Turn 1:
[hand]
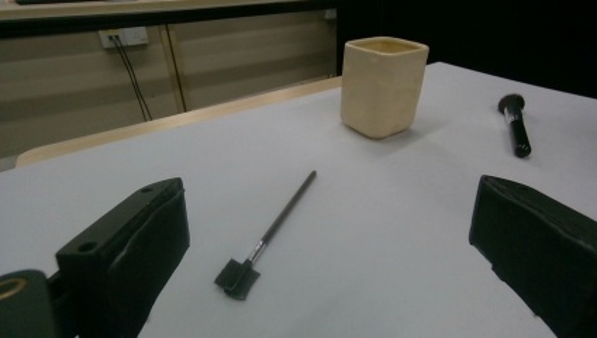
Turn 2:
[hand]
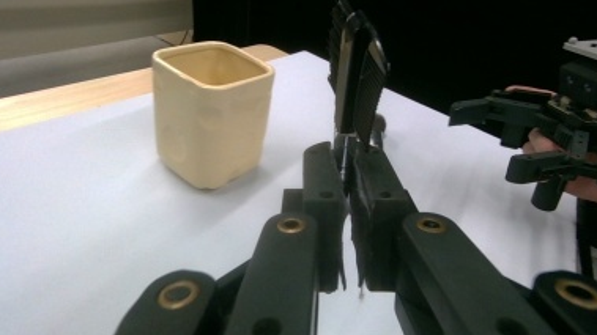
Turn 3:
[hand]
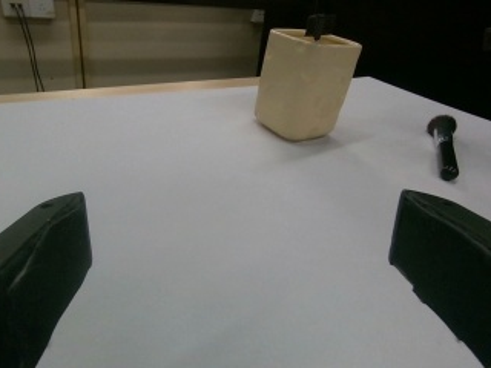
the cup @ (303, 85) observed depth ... 0.343 meters
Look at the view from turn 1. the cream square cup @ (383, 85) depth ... 0.348 meters
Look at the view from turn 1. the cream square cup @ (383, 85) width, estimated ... 0.098 meters
